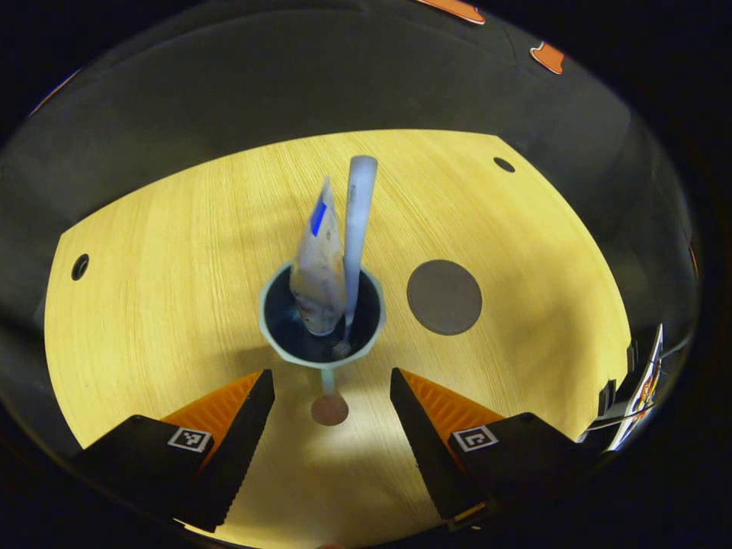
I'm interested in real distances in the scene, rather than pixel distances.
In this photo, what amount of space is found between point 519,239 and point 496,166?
23.9cm

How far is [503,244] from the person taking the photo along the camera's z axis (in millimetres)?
343

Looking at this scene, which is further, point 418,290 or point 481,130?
point 481,130

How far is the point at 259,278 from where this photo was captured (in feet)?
0.866

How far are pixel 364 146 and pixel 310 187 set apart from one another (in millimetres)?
161

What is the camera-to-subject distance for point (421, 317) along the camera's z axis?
0.862 ft

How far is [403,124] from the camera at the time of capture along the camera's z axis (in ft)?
1.334

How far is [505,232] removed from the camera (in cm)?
35.7

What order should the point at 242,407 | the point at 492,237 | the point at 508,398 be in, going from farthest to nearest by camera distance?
the point at 492,237 > the point at 508,398 > the point at 242,407

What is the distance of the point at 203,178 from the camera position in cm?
32.3

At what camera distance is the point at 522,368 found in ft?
0.816

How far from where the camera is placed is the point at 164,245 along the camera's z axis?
0.854 feet

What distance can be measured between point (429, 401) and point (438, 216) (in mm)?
301

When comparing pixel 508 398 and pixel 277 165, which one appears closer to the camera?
pixel 508 398

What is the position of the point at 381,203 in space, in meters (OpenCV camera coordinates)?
(0.025, -0.115, 0.338)

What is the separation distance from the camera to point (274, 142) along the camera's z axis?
1.176ft

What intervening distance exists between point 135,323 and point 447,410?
0.354 metres

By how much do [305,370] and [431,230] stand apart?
25.8 centimetres

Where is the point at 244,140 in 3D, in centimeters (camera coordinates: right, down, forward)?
(-19.3, -26.0, 31.5)

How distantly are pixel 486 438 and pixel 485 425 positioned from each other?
0.035 feet

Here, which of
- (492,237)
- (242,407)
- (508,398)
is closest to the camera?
(242,407)

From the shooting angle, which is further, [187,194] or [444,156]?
[444,156]

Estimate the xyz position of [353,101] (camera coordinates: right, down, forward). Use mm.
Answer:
(-6, -327, 308)
